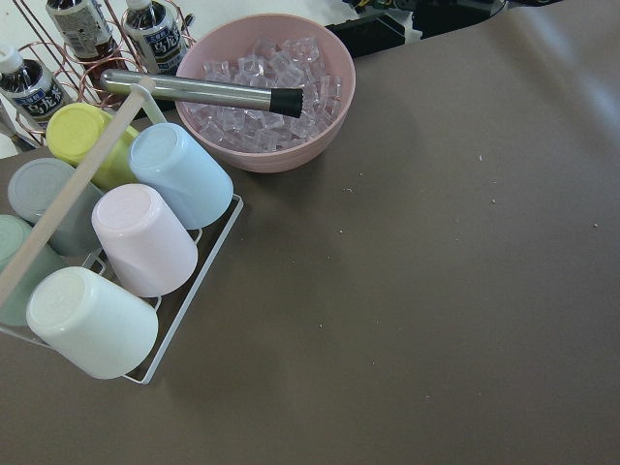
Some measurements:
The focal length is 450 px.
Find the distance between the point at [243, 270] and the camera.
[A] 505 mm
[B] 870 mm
[A] 505 mm
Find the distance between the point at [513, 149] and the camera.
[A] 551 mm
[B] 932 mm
[A] 551 mm
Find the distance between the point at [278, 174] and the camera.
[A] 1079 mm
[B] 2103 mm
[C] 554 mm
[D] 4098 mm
[C] 554 mm
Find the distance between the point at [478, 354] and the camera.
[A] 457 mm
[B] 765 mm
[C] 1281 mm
[A] 457 mm
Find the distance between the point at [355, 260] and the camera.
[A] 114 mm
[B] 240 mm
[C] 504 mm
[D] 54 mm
[C] 504 mm
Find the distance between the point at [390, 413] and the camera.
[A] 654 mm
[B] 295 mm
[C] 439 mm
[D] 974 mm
[C] 439 mm
